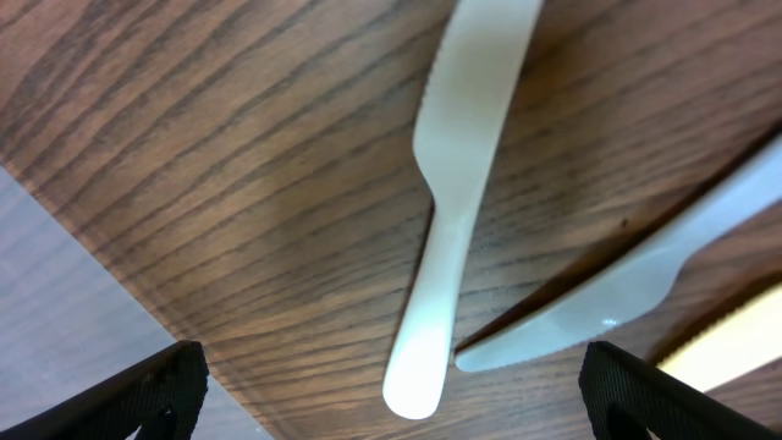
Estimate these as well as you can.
The approach-axis offset between the TCP and the white plastic utensil @ (x=628, y=287) is 3 centimetres.
In its own frame, the gripper should go toward the white plastic utensil @ (x=628, y=287) by 7 centimetres right and 0 centimetres up.
